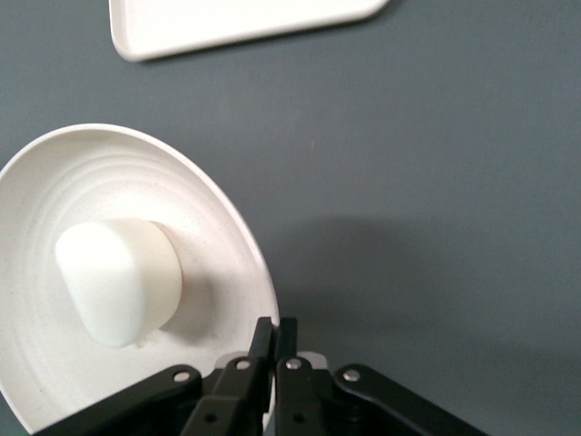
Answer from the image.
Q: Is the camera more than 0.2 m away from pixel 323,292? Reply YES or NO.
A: YES
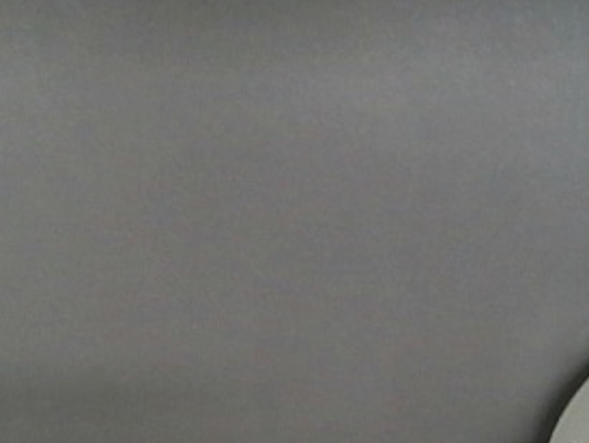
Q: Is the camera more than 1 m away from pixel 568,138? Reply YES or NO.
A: NO
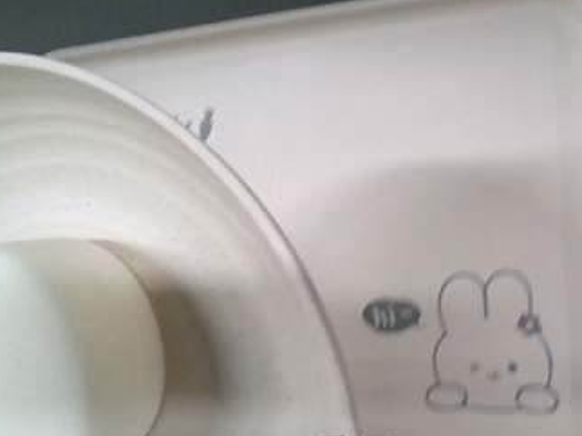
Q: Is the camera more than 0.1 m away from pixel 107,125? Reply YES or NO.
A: YES
